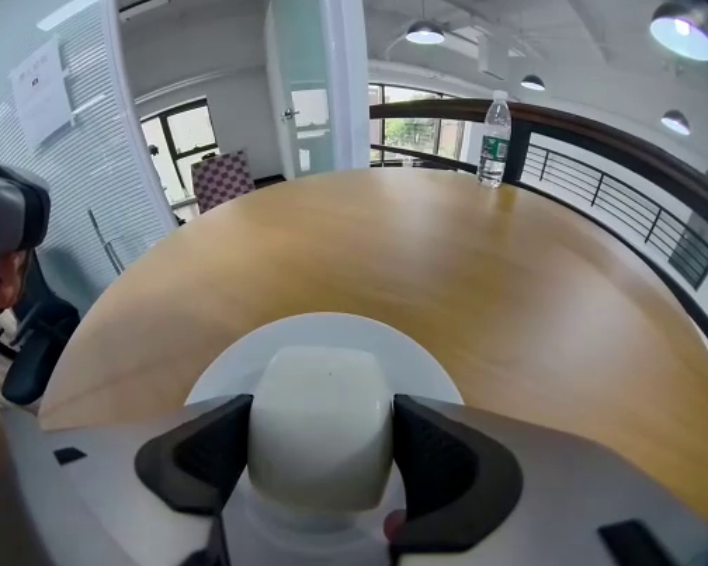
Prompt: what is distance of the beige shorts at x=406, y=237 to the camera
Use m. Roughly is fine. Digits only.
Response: no beige shorts visible

Prompt: At what distance from the camera does the white plate at x=360, y=333 appear in m? Roughly is fine. Digits only.
Response: 0.14

